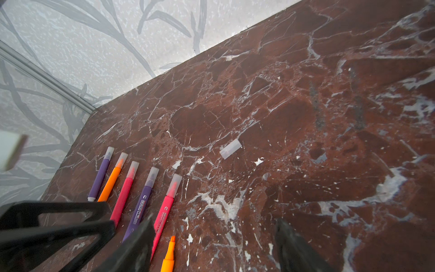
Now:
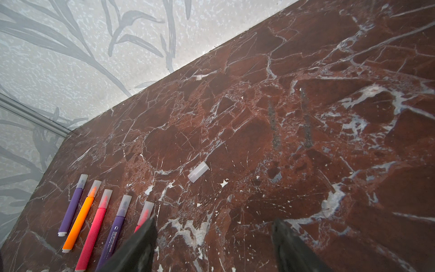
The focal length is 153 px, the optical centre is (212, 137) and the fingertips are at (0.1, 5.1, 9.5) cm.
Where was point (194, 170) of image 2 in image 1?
[225, 148]
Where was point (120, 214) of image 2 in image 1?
[149, 185]
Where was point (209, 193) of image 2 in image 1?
[242, 170]
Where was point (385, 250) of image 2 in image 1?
out of view
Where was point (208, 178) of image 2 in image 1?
[240, 156]
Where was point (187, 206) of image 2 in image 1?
[218, 181]
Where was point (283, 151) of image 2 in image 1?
[328, 132]
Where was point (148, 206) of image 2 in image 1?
[177, 179]
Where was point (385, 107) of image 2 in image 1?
out of view
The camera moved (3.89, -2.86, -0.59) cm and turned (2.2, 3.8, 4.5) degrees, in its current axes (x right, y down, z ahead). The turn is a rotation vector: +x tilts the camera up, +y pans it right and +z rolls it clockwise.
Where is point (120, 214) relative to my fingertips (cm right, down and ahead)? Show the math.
Same point in image 1: (149, 185)
Lens distortion: small
Without the rotation = (149, 185) rotated by (-2.2, -3.8, -4.5) degrees = (140, 199)
Parallax in x = 140 - 120 = 20 px
Pixels from centre = 140 - 212 = -72 px
Depth = (focal length * move right - pixels from centre * move ahead) / parallax = (153 * 3.89 - (-72) * (-0.59)) / 20 = (595.17 - 42.48) / 20 = 552.69 / 20 = 27.6 cm
Right of the camera ~ -16.6 cm
Down from the camera ~ 13.1 cm
Offset = (right, down, depth) - fingertips = (-16.6, 13.1, 27.6) - (0.1, 5.1, 9.5) = (-16.7, 8.0, 18.1) cm
Between the fingers? no
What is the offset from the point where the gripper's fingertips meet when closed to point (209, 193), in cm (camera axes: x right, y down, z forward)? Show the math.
Same point in image 1: (242, 170)
Lens distortion: small
Without the rotation = (242, 170) rotated by (-2.2, -3.8, -4.5) degrees = (235, 174)
Parallax in x = 235 - 209 = 26 px
Pixels from centre = 235 - 212 = 23 px
Depth = (focal length * move right - pixels from centre * move ahead) / parallax = (153 * 3.89 - 23 * (-0.59)) / 26 = (595.17 - (-13.57)) / 26 = 608.74 / 26 = 23.4 cm
Right of the camera ~ -0.5 cm
Down from the camera ~ 8.1 cm
Offset = (right, down, depth) - fingertips = (-0.5, 8.1, 23.4) - (0.1, 5.1, 9.5) = (-0.6, 3.0, 13.9) cm
Between the fingers? no
